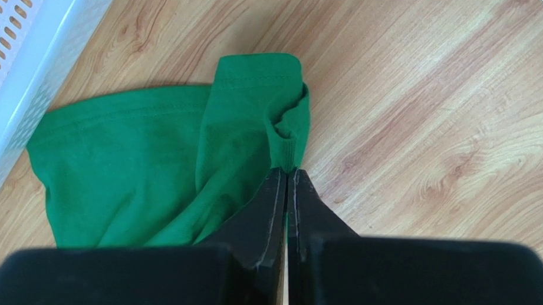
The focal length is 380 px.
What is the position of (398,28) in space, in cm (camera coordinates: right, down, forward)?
(7.6, -7.4, 22.0)

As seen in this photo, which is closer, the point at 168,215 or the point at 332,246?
the point at 332,246

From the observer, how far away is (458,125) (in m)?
0.235

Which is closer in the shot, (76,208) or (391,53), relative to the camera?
(391,53)

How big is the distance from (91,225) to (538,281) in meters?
0.333

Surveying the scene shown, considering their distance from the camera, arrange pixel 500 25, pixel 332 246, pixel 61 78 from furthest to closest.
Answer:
pixel 61 78 → pixel 500 25 → pixel 332 246

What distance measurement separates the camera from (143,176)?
29.1 cm

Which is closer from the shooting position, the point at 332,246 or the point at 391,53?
the point at 332,246

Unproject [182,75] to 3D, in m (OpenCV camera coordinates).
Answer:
(-0.061, -0.053, 0.261)

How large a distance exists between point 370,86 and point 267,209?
6.39 inches

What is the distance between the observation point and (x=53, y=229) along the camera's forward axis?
0.319 metres

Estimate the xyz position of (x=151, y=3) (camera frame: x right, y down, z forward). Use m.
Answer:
(-0.079, -0.098, 0.246)

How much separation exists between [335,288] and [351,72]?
0.218 metres

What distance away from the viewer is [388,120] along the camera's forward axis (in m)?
0.244

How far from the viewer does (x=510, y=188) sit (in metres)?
0.244

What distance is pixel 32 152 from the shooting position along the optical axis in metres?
0.301

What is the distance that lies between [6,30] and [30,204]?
148 mm

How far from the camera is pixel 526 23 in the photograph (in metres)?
0.205

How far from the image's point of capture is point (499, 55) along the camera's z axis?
0.215 m

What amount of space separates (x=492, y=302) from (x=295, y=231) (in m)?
0.056

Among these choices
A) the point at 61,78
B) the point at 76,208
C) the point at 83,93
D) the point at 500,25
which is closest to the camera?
the point at 500,25

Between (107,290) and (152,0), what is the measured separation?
0.812 feet

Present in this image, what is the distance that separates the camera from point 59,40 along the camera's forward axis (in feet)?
0.511
